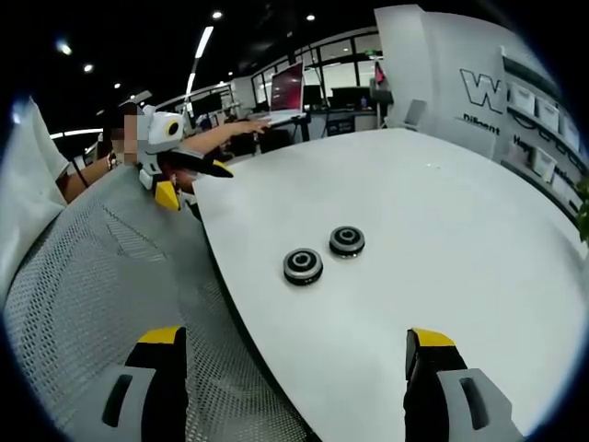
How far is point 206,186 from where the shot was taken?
1.534 feet

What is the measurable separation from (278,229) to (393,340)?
0.688 ft

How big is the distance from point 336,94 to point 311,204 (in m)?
2.774

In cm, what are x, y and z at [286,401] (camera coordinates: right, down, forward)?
(-0.9, 14.5, 12.4)

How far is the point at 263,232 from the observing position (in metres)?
0.285

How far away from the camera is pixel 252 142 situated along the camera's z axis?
8.386ft

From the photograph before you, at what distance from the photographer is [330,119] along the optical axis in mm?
1821

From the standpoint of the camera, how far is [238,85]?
348.0cm

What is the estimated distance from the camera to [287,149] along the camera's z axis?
2.067 feet

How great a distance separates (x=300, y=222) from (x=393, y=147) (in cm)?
50.8

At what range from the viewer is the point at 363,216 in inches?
11.19

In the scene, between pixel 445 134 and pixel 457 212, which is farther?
pixel 445 134

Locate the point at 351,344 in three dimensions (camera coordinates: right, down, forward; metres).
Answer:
(0.047, 0.097, 0.148)

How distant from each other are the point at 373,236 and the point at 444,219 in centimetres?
14.3

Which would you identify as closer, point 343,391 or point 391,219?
point 343,391

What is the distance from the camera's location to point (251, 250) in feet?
0.844

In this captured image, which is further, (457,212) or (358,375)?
(457,212)

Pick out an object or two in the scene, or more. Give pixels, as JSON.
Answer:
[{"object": "rubber rings", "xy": [287, 267]}]
